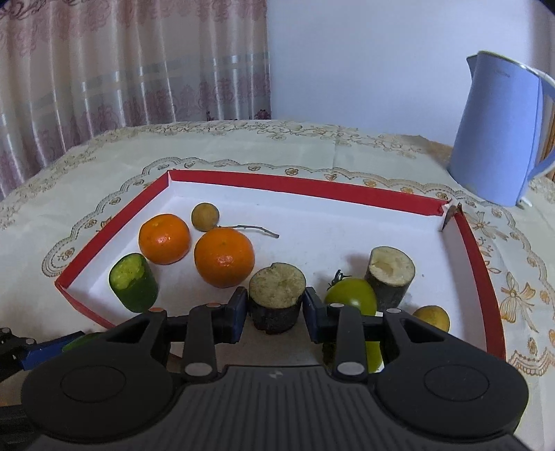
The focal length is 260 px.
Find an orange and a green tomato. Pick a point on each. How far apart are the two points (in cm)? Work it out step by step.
Orange: at (224, 257), depth ≈ 17.4 cm
Green tomato: at (351, 297), depth ≈ 14.9 cm
Difference in the image plane ≈ 8.4 cm
Depth difference = 17.4 − 14.9 = 2.5 cm
Distance = √(difference in the image plane² + depth difference²) = √(8.4² + 2.5²) = 8.8 cm
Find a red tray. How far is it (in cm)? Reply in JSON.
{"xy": [480, 278], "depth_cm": 15.2}
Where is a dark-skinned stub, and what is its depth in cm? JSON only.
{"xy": [276, 295], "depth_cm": 13.4}
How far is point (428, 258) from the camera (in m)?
0.208
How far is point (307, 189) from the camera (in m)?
0.256
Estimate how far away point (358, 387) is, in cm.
4.9
